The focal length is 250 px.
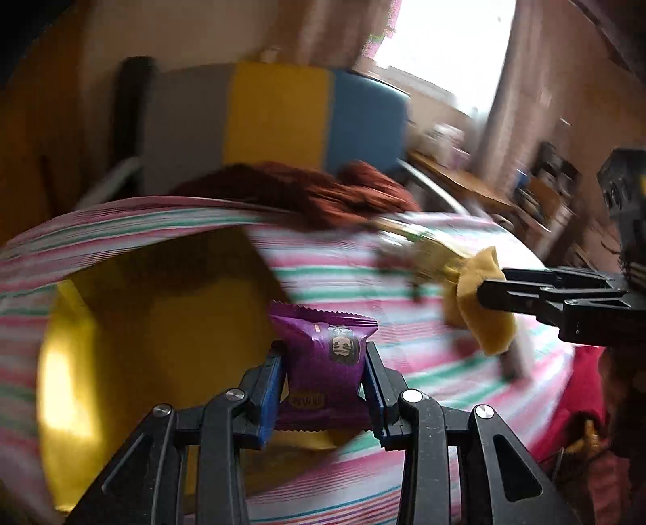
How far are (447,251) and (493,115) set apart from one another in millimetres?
1540

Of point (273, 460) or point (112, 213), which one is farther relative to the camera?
point (112, 213)

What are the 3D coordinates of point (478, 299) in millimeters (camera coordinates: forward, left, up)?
(137, -102, -11)

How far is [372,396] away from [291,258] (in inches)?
11.42

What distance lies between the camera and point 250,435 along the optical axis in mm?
62

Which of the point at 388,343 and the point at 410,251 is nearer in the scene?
the point at 388,343

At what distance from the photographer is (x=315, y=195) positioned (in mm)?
412

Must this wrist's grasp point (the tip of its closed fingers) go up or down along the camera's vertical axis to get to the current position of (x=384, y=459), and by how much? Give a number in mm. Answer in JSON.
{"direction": "down", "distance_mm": 125}

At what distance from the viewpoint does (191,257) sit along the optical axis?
11.60 inches

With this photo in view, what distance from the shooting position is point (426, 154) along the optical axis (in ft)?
4.011

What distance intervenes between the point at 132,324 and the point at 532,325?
2.174 feet

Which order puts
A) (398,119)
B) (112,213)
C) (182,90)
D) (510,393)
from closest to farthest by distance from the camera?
(510,393) < (112,213) < (182,90) < (398,119)

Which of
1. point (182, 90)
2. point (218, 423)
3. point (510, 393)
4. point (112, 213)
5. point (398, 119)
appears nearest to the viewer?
point (218, 423)

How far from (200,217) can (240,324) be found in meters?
0.246

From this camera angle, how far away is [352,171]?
713mm

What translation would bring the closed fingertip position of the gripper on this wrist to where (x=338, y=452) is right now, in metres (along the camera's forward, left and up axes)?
(0.047, -0.015, -0.112)

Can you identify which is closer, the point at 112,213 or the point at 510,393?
the point at 510,393

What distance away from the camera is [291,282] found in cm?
32.1

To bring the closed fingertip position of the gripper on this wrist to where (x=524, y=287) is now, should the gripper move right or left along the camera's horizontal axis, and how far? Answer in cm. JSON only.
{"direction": "right", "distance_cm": 11.5}

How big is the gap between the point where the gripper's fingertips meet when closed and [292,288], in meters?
0.188

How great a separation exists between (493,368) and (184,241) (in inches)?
17.70

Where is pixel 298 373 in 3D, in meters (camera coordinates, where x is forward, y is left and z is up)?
(0.099, 0.010, -0.038)

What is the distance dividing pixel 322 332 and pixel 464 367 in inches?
10.28

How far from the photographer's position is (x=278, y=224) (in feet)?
1.365

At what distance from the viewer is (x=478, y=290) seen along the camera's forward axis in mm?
136

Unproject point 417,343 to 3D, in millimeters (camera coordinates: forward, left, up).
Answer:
(285, -118, -75)

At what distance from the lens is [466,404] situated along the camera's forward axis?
8.96 inches
